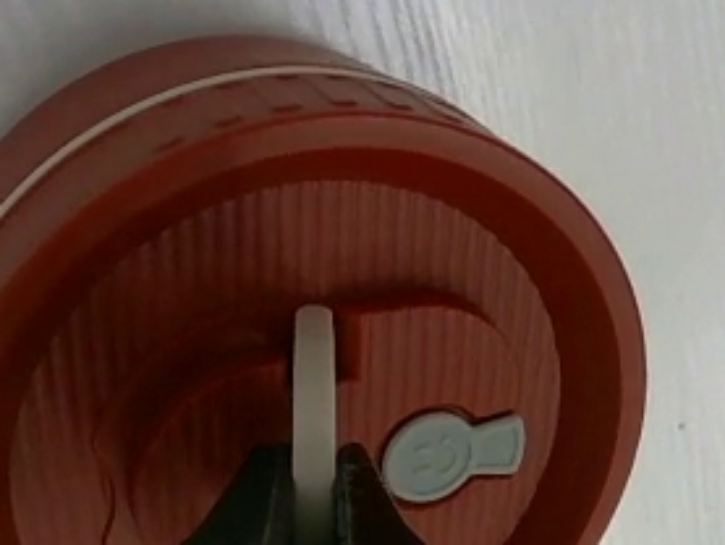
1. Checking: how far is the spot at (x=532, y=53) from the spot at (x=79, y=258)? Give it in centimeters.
~11.7 centimeters
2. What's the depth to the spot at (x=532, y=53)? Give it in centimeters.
~21.2 centimeters
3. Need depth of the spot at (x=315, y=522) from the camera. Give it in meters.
~0.108 meters
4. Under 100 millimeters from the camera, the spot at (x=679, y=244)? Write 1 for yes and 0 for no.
0
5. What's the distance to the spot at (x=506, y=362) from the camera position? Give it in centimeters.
~15.6 centimeters
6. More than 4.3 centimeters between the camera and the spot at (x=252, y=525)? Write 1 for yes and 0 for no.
1
